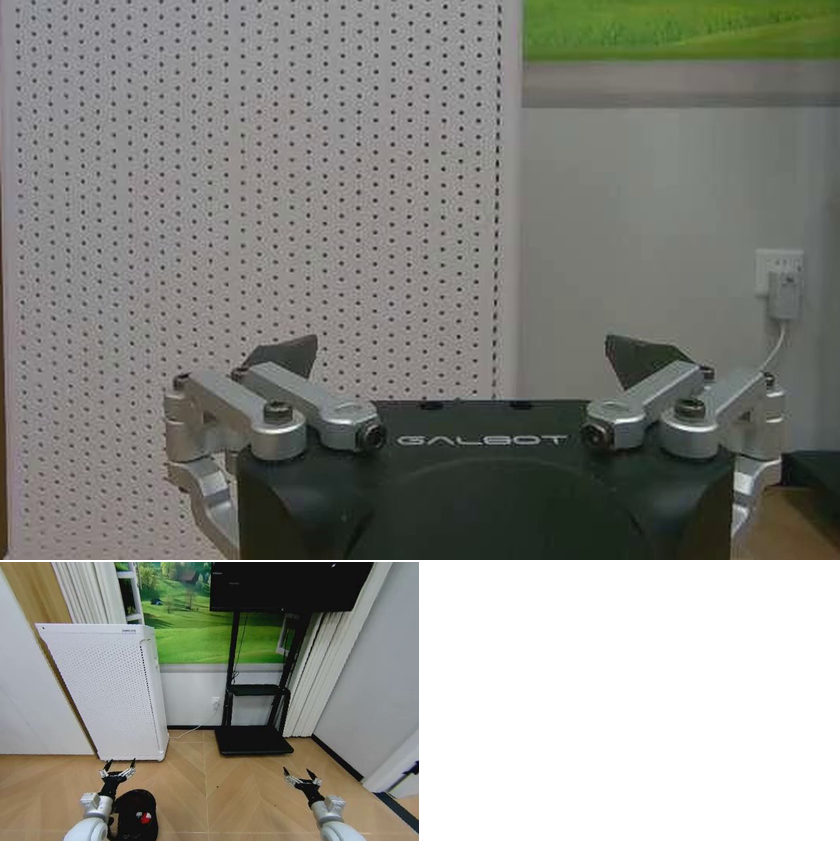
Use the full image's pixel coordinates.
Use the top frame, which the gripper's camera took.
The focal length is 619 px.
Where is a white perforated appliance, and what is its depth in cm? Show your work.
Position in the image: (243, 135)
Opposite edges: (3, 197), (506, 197)
Size in the image = 506 - 3 = 503 px
Actual size ≈ 52.5 cm
Depth = focal length * actual size / size in the image = 619 * 52.5 / 503 = 64.6 cm
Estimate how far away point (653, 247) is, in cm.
112.7
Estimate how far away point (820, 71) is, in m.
1.086
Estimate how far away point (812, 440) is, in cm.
111.8
